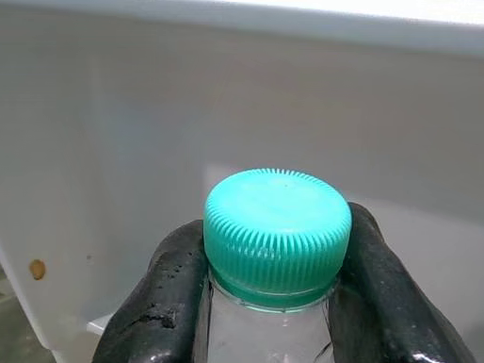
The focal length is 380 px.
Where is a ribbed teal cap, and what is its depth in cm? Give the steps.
Location: (278, 224)
Edge pixels: (204, 234), (346, 243)
Size in the image = √((346 − 204)² + (243 − 234)²) = 142 px
True size ≈ 2.8 cm
Distance = focal length × true size ÷ size in the image = 380 × 2.8 ÷ 142 = 7.5 cm
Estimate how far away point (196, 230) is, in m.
0.082
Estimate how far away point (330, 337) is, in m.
0.081
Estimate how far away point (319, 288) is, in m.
0.072
